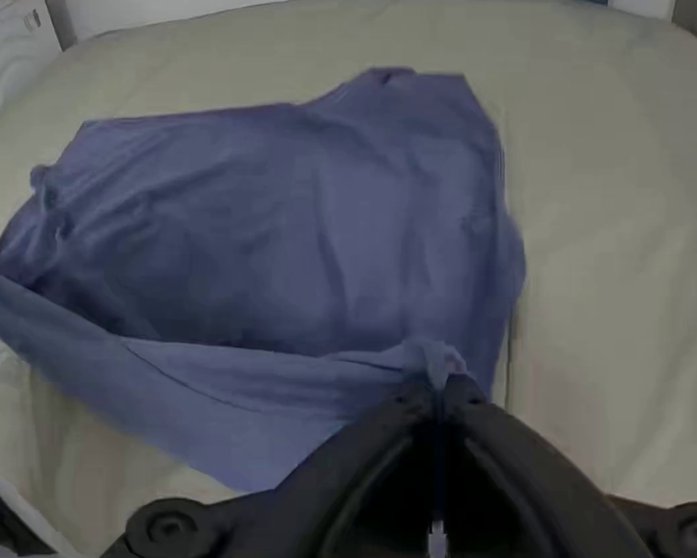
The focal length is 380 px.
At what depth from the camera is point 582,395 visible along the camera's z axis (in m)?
0.202

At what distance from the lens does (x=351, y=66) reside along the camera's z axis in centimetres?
49.4

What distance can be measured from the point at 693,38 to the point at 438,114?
27.25 inches

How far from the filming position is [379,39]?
0.555m

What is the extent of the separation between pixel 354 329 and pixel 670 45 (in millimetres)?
757

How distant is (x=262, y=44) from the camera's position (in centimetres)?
61.8

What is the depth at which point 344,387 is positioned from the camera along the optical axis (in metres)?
0.170

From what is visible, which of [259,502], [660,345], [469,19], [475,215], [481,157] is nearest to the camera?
[259,502]

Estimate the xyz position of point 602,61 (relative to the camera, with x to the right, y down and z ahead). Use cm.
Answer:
(37.6, -32.9, 41.5)

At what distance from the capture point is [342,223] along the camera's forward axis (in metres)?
0.306

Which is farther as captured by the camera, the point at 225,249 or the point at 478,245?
the point at 225,249

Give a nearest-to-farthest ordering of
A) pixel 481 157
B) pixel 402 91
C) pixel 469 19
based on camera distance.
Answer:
1. pixel 481 157
2. pixel 402 91
3. pixel 469 19

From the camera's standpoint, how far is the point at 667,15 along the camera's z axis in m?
0.598

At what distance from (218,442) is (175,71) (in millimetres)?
672

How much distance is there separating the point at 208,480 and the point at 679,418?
300mm

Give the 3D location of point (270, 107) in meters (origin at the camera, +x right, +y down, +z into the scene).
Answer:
(-0.099, -0.195, 0.413)

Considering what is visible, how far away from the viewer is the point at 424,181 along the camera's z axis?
12.37 inches

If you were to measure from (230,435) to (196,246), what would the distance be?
18.4 centimetres

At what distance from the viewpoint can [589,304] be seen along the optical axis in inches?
9.14

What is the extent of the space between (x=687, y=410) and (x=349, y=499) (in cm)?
24.7

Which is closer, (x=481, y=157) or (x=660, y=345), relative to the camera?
(x=660, y=345)

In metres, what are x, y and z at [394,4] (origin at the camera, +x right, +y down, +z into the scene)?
(0.072, -0.611, 0.695)

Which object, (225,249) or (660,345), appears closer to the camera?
(660,345)
